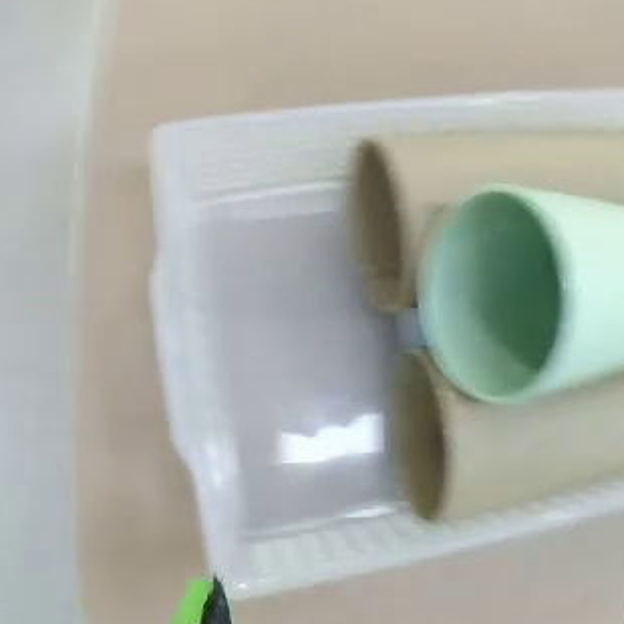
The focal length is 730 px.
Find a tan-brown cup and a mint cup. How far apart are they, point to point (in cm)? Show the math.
Tan-brown cup: pixel (472, 457), depth: about 30.9 cm
Mint cup: pixel (604, 264), depth: about 25.9 cm
Offset in the image plane: about 8.8 cm
Depth offset = 30.9 - 25.9 = 5.0 cm
Distance = sqrt(offset in the image plane^2 + depth offset^2) = sqrt(8.8^2 + 5.0^2) = 10.1 cm
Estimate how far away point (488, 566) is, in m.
0.399
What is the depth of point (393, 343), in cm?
39.5
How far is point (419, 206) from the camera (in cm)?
30.8
